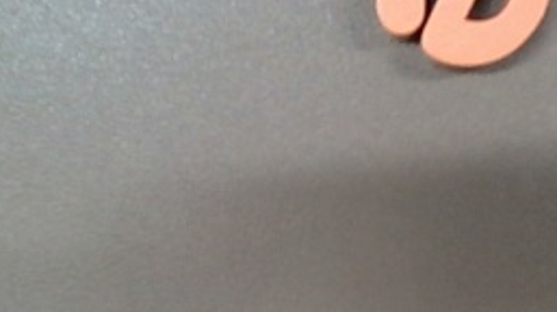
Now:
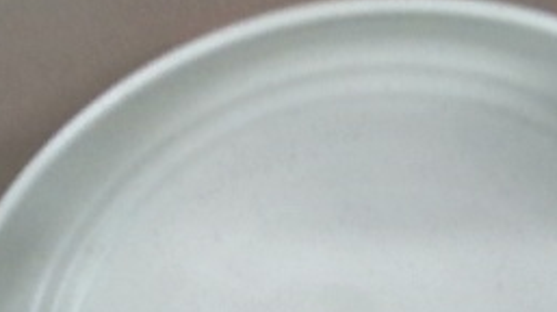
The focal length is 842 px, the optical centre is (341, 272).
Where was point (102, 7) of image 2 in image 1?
out of view
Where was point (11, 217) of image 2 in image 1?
out of view
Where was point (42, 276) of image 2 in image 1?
out of view
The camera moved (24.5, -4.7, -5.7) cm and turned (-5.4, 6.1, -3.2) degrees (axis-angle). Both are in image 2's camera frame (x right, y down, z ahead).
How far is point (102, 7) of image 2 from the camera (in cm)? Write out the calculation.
In image 1: out of view, so can't triangulate
Depth ≈ 17.7 cm
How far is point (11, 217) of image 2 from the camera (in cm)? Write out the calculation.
In image 1: out of view, so can't triangulate
Depth ≈ 16.3 cm
